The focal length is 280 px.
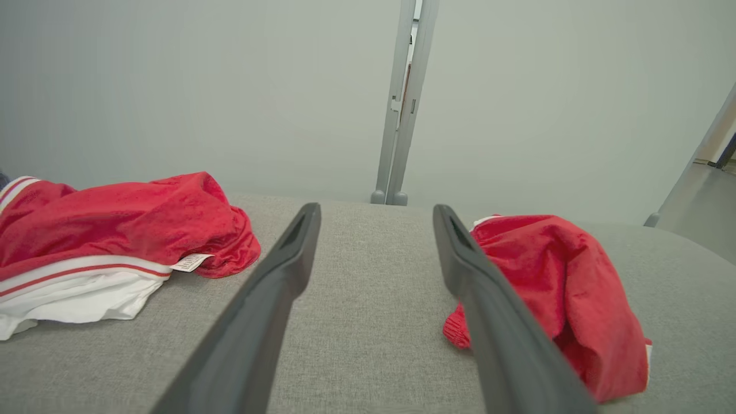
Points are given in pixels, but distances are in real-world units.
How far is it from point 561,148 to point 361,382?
864 millimetres

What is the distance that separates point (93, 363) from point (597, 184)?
116.8 cm

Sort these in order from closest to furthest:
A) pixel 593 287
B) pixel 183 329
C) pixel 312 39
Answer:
pixel 593 287
pixel 183 329
pixel 312 39

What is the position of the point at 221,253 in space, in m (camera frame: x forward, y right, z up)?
(0.291, -0.152, -0.059)

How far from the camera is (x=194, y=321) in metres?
0.242

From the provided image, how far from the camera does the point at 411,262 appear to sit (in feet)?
1.122

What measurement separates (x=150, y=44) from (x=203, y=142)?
0.234 m

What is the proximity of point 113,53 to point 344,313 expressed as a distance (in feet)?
2.498

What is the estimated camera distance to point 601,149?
0.813 m

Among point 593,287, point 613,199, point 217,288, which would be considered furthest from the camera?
point 613,199

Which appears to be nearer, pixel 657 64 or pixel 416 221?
pixel 416 221

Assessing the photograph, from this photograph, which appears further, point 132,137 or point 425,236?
point 132,137

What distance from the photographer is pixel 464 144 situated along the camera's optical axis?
77.1 cm

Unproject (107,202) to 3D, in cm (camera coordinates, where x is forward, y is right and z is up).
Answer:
(25.9, -24.8, -0.4)

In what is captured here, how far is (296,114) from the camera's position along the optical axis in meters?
0.696

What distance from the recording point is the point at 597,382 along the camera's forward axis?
7.16 inches

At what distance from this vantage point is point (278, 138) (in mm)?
720

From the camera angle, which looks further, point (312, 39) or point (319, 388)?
point (312, 39)

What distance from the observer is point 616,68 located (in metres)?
0.706

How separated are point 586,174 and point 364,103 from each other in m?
0.720

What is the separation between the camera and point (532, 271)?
0.743 feet

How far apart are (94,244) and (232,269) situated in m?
0.123

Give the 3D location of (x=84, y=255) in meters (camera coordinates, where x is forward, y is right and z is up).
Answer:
(0.243, -0.257, -0.053)
